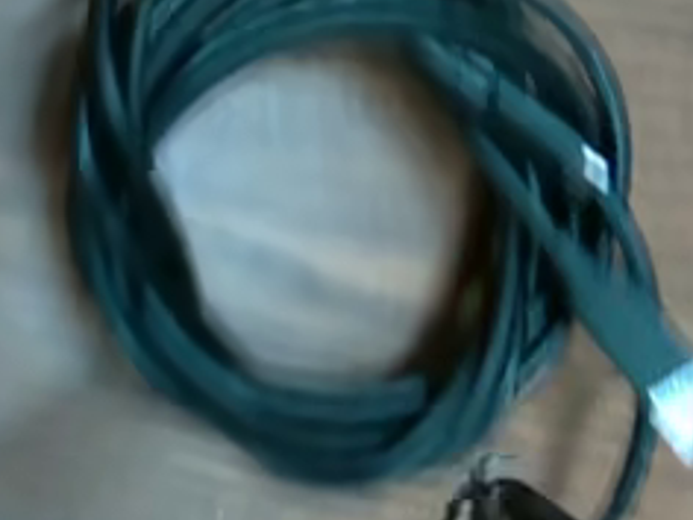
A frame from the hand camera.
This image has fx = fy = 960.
camera range to point <57, 321>: 0.187 m
point <306, 230> depth estimate: 0.206 m
estimated depth of point <541, 133>: 0.194 m
depth of point <462, 104>: 0.195 m
point <497, 7> depth: 0.191 m
distance from camera to point <386, 374>: 0.214 m
true distance point <462, 104> to point <541, 133>: 0.016 m
point <236, 230> depth estimate: 0.200 m
